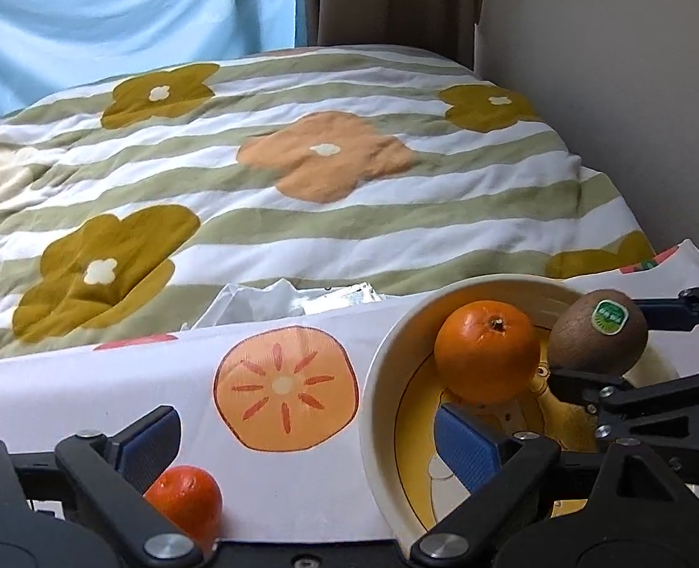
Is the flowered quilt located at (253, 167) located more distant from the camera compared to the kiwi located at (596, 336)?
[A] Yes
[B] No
[A] Yes
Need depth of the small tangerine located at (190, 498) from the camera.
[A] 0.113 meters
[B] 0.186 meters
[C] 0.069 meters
[B] 0.186 meters
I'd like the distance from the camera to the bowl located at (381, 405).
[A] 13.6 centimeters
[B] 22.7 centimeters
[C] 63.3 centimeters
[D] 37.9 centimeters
[B] 22.7 centimeters
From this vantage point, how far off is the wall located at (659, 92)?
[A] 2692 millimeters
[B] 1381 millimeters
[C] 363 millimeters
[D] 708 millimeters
[D] 708 millimeters
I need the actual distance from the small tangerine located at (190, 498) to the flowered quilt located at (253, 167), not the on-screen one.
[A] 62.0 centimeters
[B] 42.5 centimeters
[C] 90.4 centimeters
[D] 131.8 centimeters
[A] 62.0 centimeters
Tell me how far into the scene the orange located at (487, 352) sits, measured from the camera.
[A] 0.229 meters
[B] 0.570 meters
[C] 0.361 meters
[A] 0.229 meters
